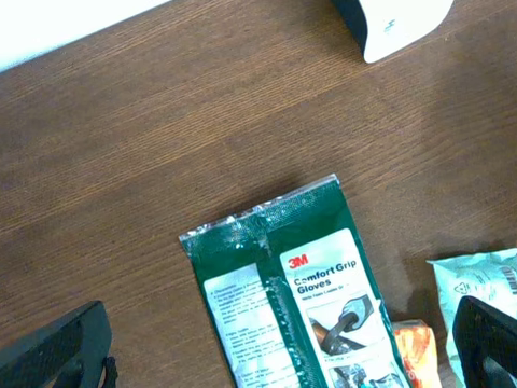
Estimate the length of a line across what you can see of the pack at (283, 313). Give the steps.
True size ≈ 13.3 cm
Edges: (219, 338), (374, 280)
Size in pixels = √((374 − 219)² + (338 − 280)²) = 165 px
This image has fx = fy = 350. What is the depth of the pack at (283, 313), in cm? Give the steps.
Depth = focal length × true size / size in pixels = 350 × 13.3 / 165 = 28.2 cm
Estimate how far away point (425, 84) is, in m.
0.33
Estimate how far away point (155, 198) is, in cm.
31.1
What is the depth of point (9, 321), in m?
0.30
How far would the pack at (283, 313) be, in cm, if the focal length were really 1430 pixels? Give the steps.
Depth = focal length × true size / size in pixels = 1430 × 13.3 / 165 = 115.3 cm
